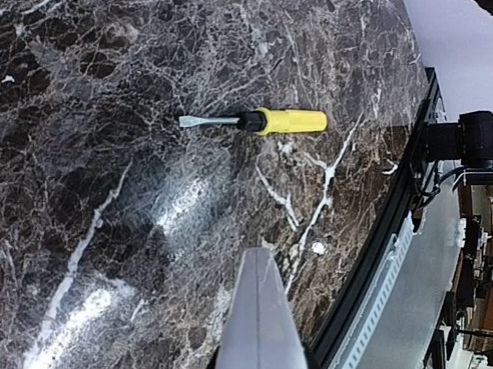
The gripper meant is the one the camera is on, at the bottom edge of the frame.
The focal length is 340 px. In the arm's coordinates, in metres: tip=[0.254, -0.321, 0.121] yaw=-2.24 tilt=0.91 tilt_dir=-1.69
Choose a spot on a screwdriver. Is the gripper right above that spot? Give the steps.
Screwdriver: at (262, 121)
Where the gripper would land: (111, 281)
Gap right in the picture: about 0.101 m
Gap up in the picture: about 0.090 m
Picture right, in the arm's axes = (cos(yaw), sin(yaw)) = (cos(-2.24), sin(-2.24)) = (-0.620, -0.784)
Picture up, in the arm's axes = (-sin(yaw), cos(yaw)) = (0.784, -0.620)
Move = gap right * picture right + gap up * picture up = 0.101 * (-0.620, -0.784) + 0.090 * (0.784, -0.620) = (0.008, -0.135) m
New position = tip + move = (0.254, -0.321) + (0.008, -0.135) = (0.262, -0.456) m
Distance to move = sqrt(0.008^2 + (-0.135)^2) = 0.135 m
Lined up (within 0.02 m)? 0.135 >= 0.02, so no
